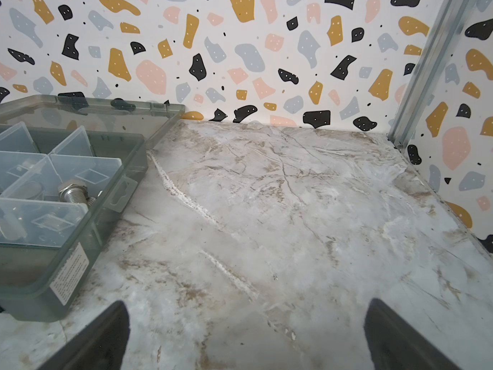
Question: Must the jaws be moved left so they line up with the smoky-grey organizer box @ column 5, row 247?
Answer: Yep

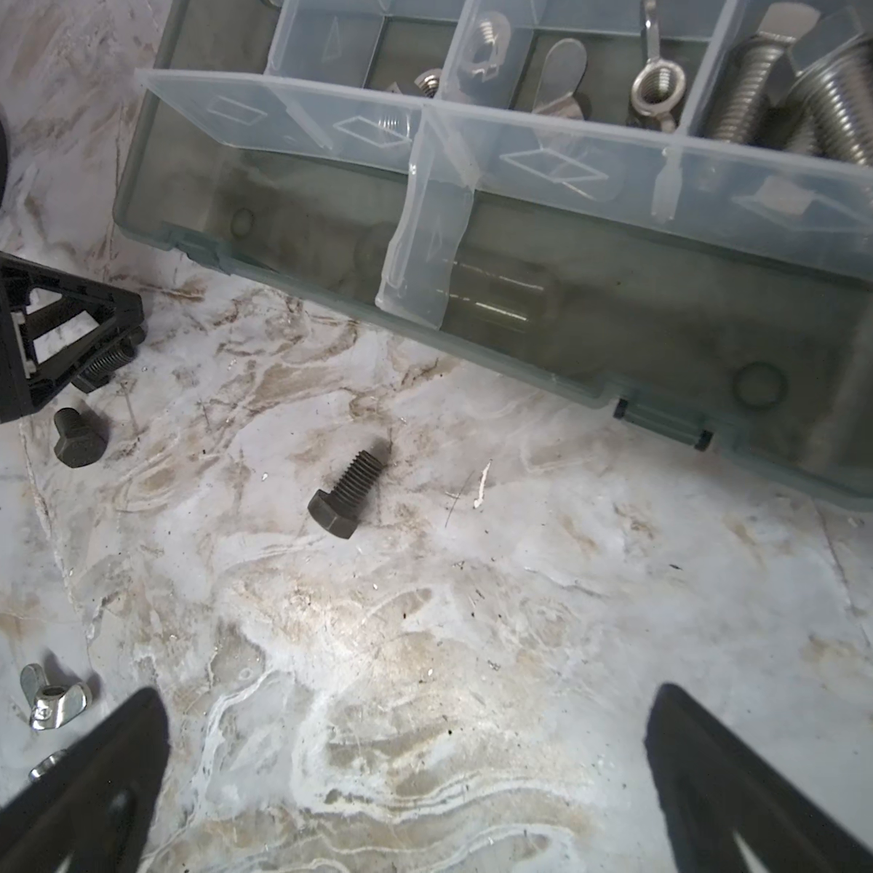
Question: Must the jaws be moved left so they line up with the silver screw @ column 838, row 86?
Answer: Nope

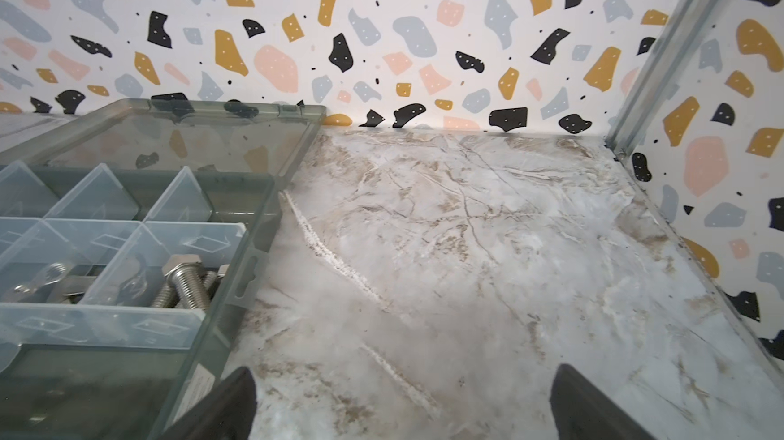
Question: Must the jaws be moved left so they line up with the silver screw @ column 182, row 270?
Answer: Yep

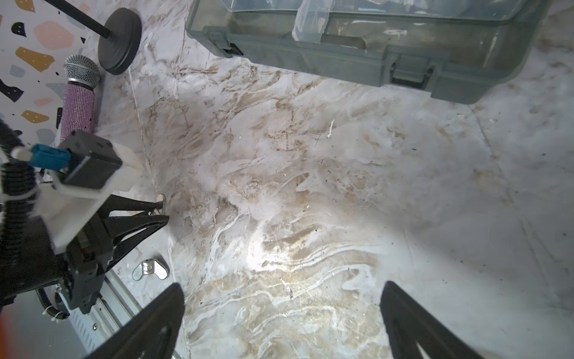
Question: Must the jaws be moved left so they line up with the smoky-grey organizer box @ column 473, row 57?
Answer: Nope

